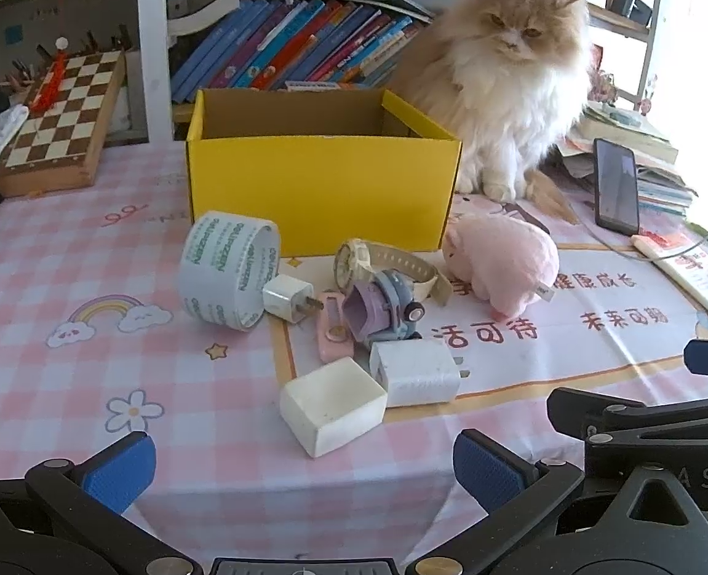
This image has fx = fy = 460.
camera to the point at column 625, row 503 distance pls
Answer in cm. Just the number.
6.9
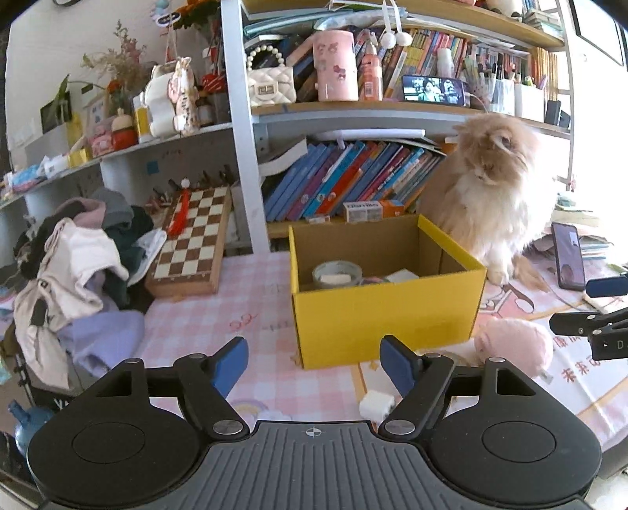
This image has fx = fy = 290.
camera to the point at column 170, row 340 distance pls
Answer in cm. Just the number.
41.6
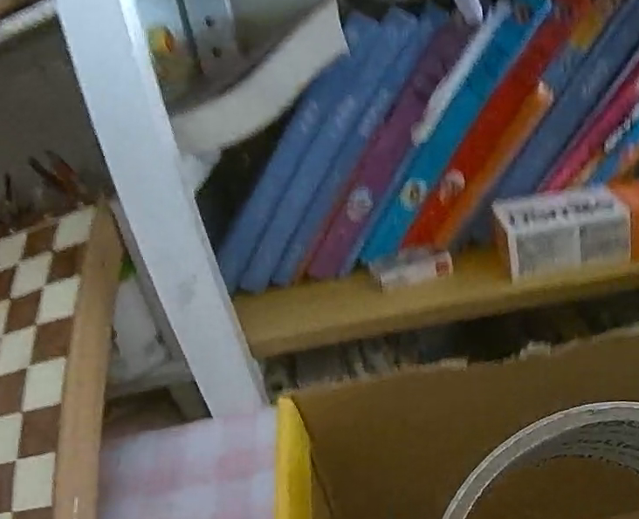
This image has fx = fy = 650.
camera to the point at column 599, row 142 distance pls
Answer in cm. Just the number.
43.9
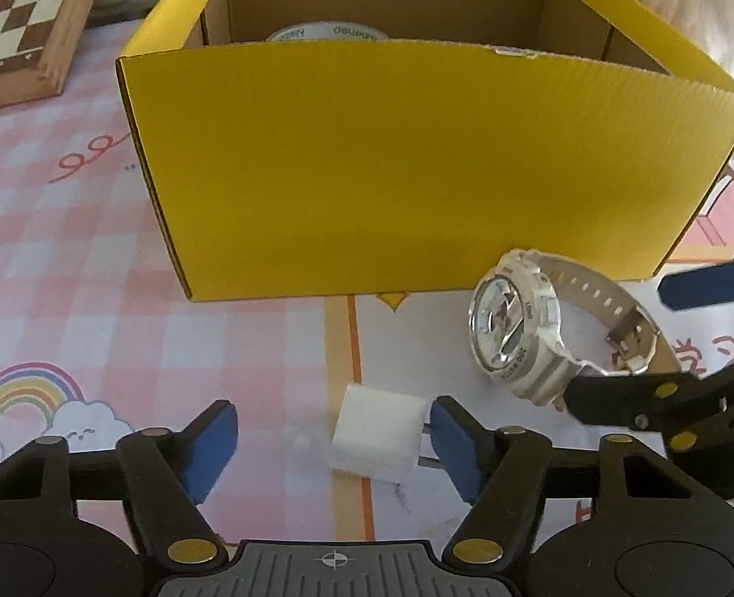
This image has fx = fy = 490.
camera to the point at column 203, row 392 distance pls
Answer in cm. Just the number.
18.1
